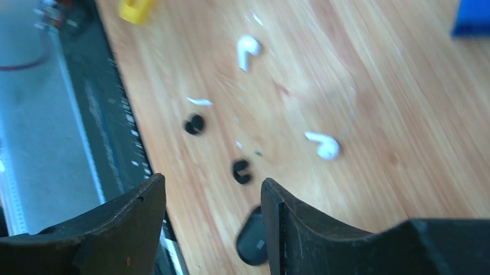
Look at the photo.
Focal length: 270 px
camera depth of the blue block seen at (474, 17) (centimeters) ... 16
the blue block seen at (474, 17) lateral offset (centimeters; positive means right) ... 15
